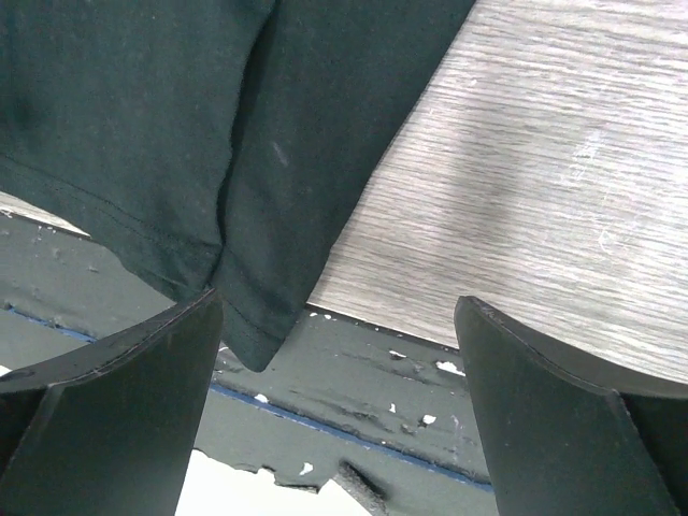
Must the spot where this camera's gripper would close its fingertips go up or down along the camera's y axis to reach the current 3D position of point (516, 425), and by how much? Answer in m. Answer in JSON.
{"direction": "down", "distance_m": 0.021}

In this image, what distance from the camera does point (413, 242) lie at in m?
0.178

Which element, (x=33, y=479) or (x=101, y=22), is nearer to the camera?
(x=33, y=479)

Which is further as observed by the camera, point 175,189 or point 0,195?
point 0,195

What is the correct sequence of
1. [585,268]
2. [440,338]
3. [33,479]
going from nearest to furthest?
[33,479] < [585,268] < [440,338]

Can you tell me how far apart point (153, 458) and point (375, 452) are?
5.10 inches

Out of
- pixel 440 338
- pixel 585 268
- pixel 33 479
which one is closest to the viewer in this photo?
pixel 33 479

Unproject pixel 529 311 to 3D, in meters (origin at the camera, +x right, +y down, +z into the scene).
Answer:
(0.075, 0.022, 0.171)

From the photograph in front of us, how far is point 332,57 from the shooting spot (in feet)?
0.548

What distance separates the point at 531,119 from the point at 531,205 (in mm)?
32

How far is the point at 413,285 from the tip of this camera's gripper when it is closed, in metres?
0.046

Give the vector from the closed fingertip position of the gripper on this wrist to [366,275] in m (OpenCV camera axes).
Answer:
(0.012, -0.010, 0.037)

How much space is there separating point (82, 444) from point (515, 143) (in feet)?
0.520

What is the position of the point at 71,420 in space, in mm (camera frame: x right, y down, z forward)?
(-45, 27, 68)

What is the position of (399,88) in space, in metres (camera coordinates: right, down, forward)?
(0.021, -0.066, 0.163)

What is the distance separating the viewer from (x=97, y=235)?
221 millimetres

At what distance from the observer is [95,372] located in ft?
0.256

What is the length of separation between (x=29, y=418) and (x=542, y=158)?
0.165 metres

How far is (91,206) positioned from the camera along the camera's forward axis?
0.217 metres

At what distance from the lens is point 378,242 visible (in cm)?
18.2

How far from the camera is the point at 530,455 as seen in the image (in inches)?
3.60

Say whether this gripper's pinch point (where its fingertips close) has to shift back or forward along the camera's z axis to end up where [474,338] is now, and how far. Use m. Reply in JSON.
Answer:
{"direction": "back", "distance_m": 0.019}

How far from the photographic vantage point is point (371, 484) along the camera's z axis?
20.8 cm

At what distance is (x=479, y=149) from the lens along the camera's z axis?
0.532 ft

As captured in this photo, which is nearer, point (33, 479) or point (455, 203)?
point (33, 479)

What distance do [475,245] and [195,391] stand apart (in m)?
0.117

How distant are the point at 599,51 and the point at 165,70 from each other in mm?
174
